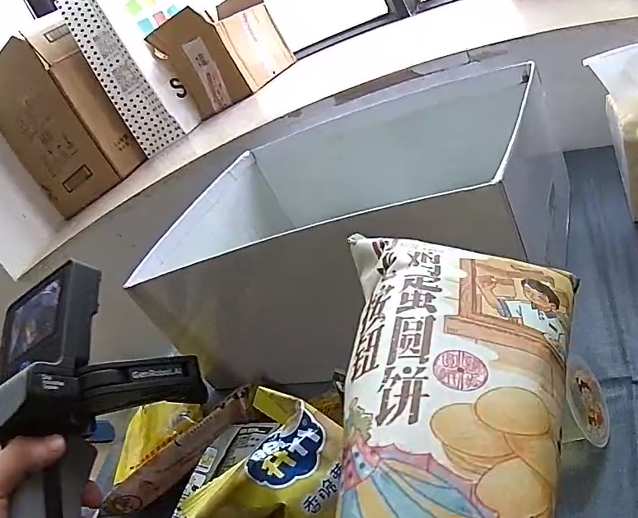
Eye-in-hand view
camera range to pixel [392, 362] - 9.3 centimetres
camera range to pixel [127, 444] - 38.2 centimetres
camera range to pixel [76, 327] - 28.9 centimetres
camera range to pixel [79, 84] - 85.0 centimetres
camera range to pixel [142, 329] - 86.0 centimetres
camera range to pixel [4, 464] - 22.2 centimetres
